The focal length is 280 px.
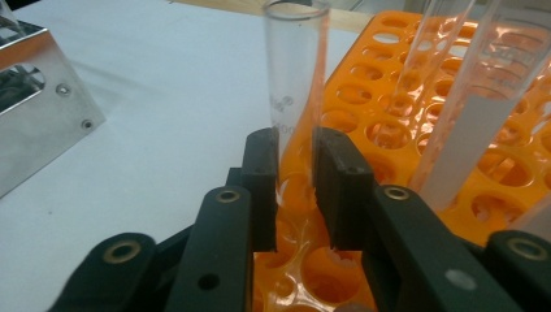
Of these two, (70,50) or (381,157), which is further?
(70,50)

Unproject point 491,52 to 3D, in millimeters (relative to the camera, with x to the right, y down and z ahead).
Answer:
(52, -25, 68)

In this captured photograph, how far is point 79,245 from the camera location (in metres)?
0.153

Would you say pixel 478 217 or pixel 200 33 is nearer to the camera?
pixel 478 217

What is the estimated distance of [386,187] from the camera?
7.5cm

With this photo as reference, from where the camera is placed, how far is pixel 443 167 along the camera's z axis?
9.0cm

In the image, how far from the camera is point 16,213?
0.555ft

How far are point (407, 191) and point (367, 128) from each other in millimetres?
60

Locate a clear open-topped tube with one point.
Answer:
(295, 78)

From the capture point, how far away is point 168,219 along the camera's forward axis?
0.161 meters

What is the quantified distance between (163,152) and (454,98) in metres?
0.174

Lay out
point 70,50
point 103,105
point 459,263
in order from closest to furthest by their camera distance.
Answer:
point 459,263 → point 103,105 → point 70,50

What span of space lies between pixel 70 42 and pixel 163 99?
180mm

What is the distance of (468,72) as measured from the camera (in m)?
0.074

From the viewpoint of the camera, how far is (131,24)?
0.344m

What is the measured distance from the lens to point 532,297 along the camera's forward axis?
0.160 feet

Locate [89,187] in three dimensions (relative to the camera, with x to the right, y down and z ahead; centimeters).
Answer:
(-11.9, 2.1, 17.9)
